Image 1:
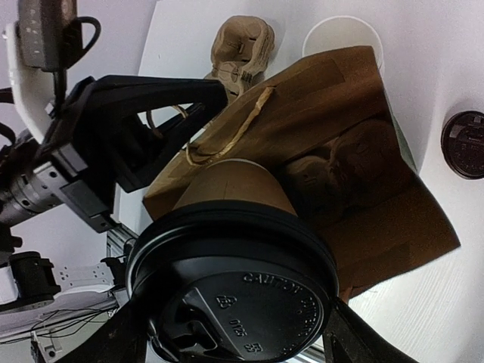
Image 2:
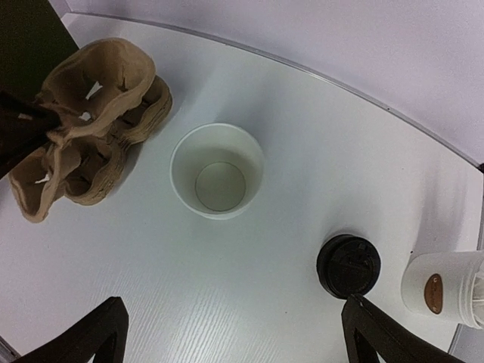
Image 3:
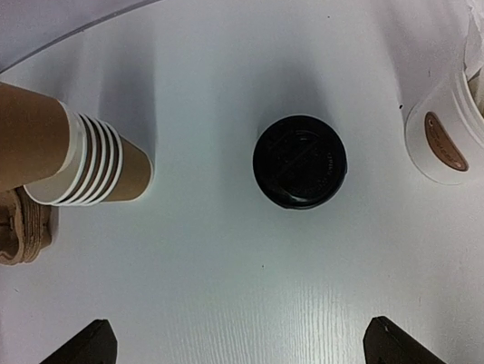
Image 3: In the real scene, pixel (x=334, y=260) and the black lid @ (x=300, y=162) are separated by 11.1 centimeters, point to point.
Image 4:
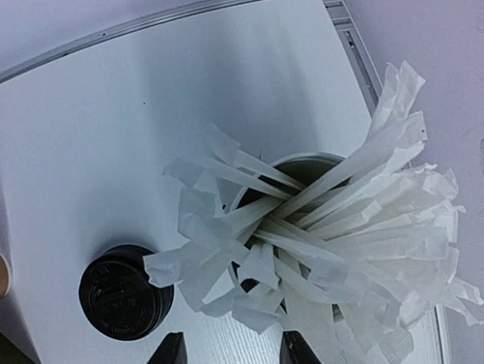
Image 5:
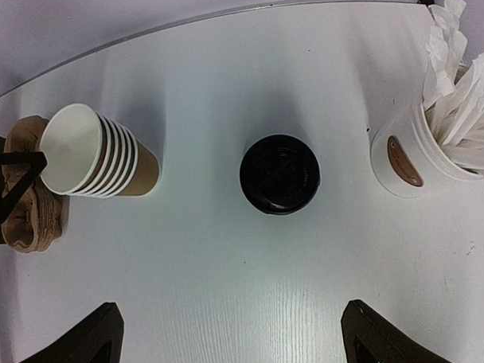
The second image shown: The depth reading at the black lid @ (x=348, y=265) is 31.5 centimeters.
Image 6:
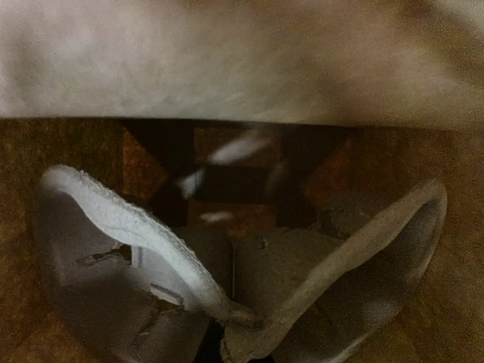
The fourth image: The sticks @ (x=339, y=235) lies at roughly 15.6 centimeters from the camera.
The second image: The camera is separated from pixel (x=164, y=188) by 37.5 centimeters.
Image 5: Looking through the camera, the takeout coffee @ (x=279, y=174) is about 29.5 centimeters away.
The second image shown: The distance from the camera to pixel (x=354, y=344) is 8.0 centimeters.
